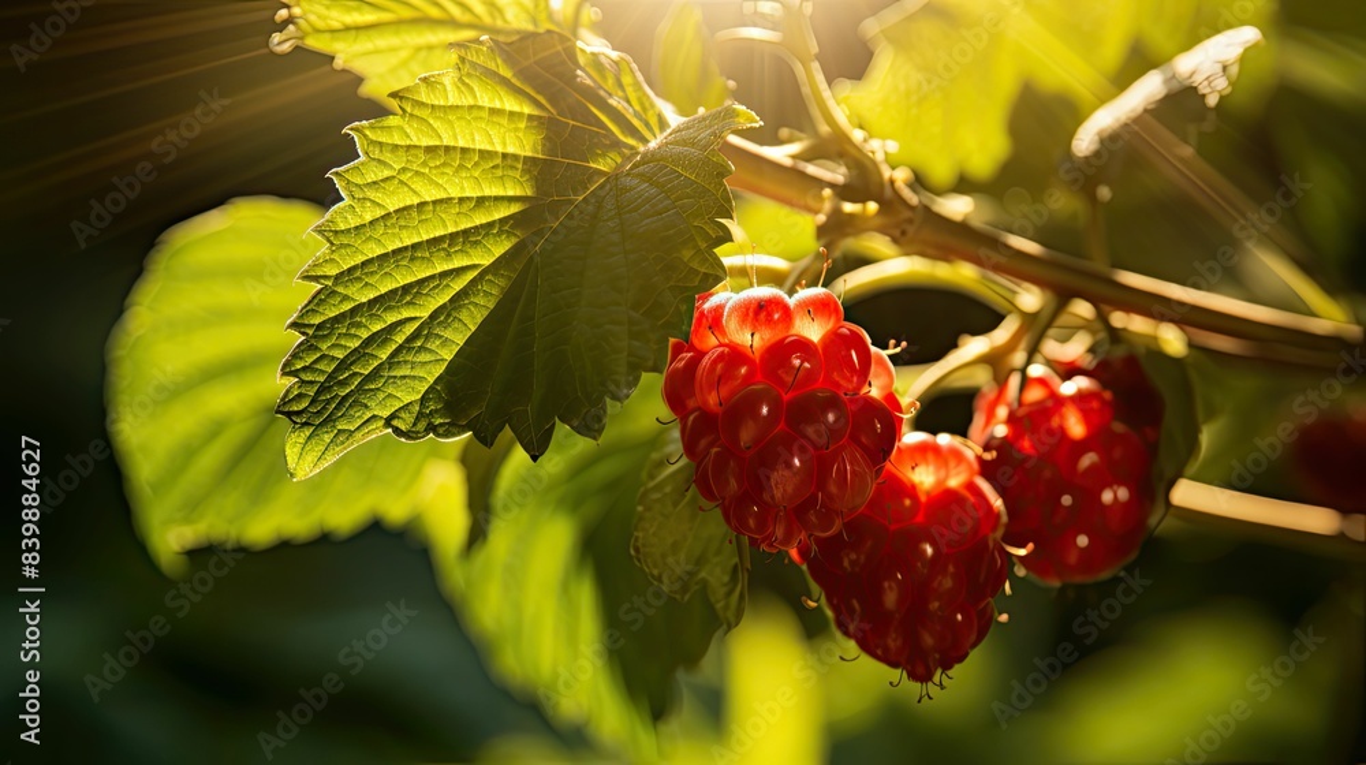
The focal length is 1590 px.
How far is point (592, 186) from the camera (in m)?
0.131
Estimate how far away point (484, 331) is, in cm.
12.5
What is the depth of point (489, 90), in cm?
13.1
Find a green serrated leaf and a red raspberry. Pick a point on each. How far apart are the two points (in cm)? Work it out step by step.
Green serrated leaf: pixel (504, 254), depth ≈ 12.8 cm
Red raspberry: pixel (782, 413), depth ≈ 13.3 cm
Gap across the image ≈ 2.6 cm
Depth gap = 13.3 − 12.8 = 0.5 cm
Total distance = √(gap across the image² + depth gap²) = √(2.6² + 0.5²) = 2.6 cm
